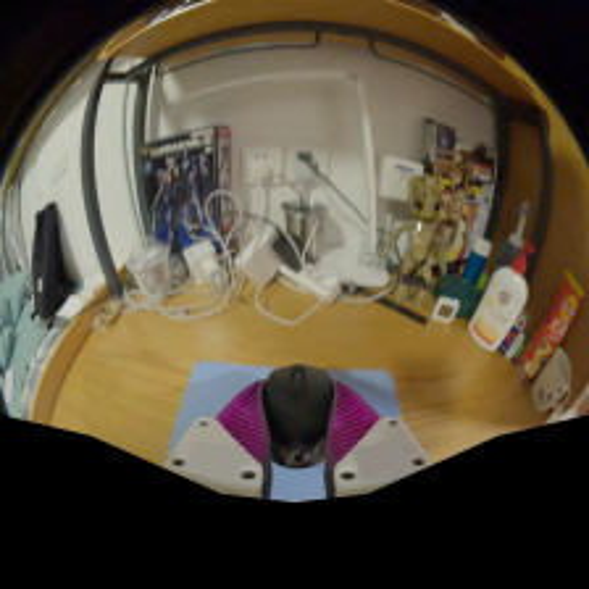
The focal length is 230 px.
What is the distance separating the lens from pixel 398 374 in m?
0.281

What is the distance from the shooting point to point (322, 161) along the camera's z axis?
16.58 inches

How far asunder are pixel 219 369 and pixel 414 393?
0.263m

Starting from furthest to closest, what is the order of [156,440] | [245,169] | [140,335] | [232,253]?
[232,253]
[245,169]
[140,335]
[156,440]

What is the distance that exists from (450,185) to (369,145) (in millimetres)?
198

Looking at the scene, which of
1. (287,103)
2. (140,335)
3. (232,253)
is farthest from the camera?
(232,253)

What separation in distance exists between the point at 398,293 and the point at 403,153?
1.001 feet

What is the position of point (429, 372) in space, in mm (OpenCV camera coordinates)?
(196, 114, 279)

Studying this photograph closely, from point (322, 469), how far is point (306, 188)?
48.9cm

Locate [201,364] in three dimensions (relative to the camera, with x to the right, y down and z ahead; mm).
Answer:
(-130, 98, 290)

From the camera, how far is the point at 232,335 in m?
0.339

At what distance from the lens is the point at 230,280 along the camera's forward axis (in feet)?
1.470

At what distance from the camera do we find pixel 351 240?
0.519 m

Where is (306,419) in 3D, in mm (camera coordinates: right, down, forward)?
(6, 69, 114)

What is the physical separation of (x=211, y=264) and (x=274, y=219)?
186 millimetres

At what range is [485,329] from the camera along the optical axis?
0.291m

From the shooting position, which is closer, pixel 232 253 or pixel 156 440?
pixel 156 440

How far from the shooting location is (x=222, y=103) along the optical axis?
0.344m

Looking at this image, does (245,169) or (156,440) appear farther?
(245,169)

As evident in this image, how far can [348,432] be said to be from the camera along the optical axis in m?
0.092

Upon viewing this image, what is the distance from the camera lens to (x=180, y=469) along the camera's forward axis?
58 mm

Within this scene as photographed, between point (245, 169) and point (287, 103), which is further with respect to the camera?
point (245, 169)

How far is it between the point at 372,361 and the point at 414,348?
80mm
